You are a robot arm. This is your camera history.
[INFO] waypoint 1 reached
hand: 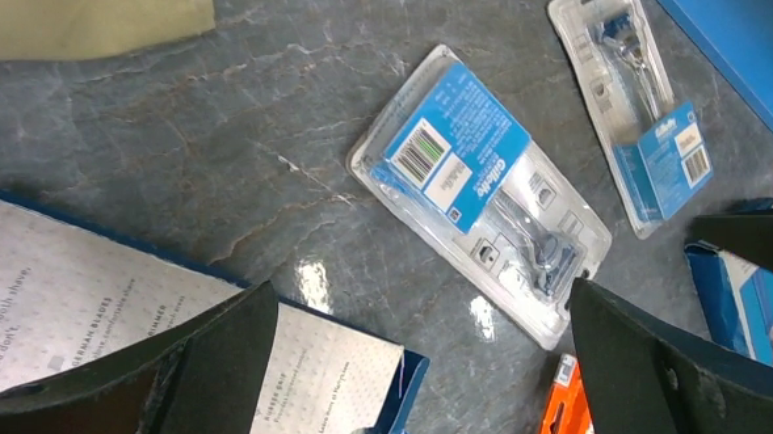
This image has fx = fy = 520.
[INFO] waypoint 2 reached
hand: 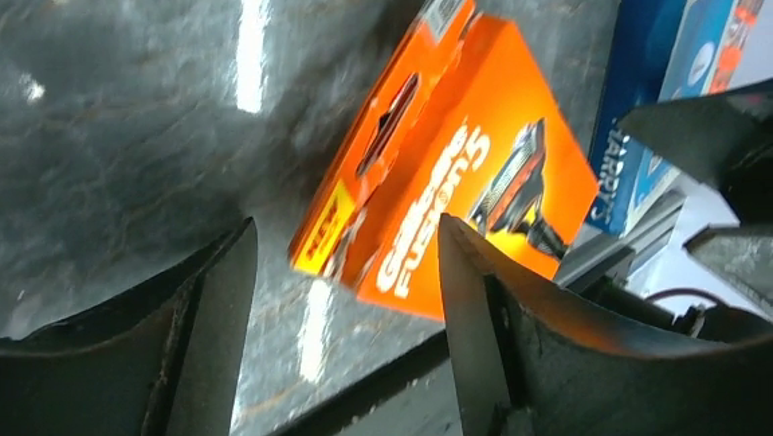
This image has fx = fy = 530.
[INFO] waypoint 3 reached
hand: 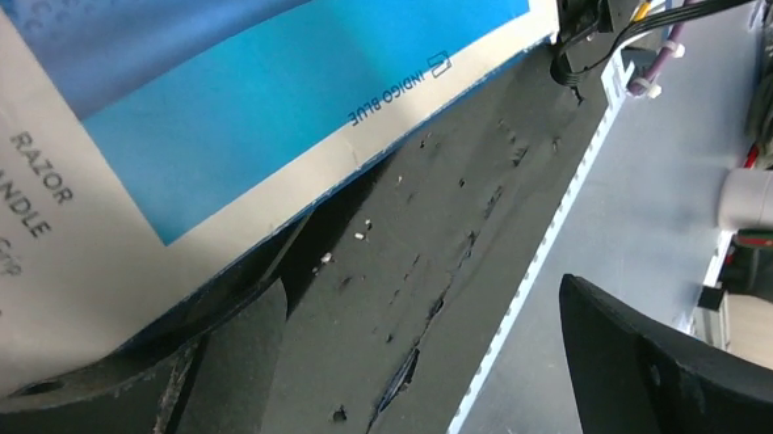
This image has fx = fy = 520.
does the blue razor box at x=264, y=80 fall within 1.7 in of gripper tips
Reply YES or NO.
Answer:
NO
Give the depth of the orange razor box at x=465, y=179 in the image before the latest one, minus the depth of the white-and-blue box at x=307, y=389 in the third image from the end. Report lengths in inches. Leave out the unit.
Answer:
-2.0
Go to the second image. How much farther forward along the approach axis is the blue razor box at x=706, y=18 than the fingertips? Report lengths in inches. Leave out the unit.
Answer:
7.1
